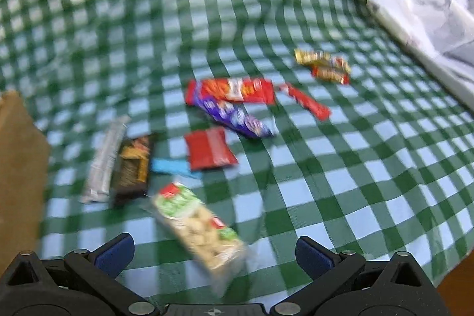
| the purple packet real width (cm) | 3.1 |
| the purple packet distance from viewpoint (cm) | 33.0 |
